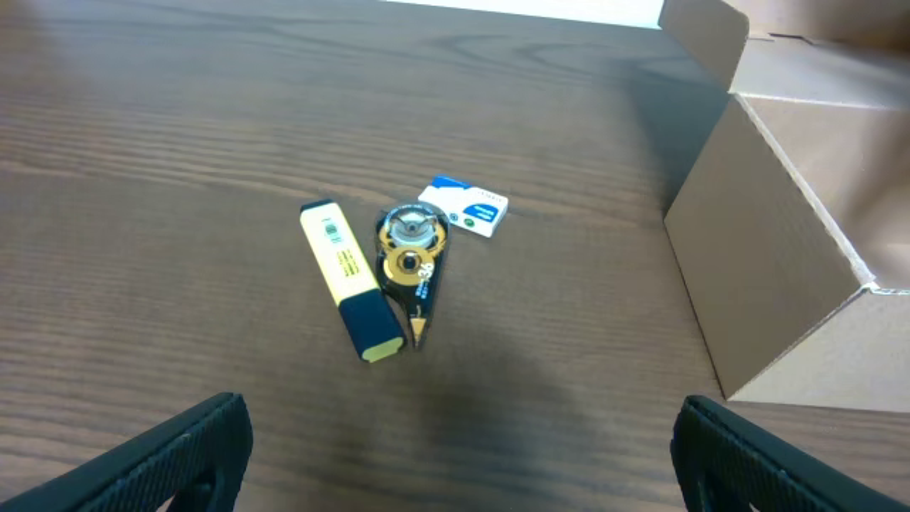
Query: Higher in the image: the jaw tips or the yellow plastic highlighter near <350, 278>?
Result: The yellow plastic highlighter near <350, 278>.
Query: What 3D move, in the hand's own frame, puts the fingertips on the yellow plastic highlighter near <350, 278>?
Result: Left by 59 mm, then down by 50 mm, then forward by 152 mm.
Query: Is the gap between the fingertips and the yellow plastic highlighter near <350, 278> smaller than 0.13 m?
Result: No.
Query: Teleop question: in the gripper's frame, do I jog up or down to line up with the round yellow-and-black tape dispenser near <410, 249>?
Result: Down.
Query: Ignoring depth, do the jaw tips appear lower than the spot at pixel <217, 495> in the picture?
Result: No.
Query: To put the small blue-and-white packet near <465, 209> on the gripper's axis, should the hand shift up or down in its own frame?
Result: Down.
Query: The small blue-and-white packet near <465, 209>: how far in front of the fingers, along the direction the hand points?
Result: Approximately 212 mm.
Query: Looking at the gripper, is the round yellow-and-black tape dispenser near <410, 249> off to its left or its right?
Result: Left.
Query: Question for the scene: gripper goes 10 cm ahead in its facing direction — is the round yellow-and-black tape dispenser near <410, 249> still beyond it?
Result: Yes.
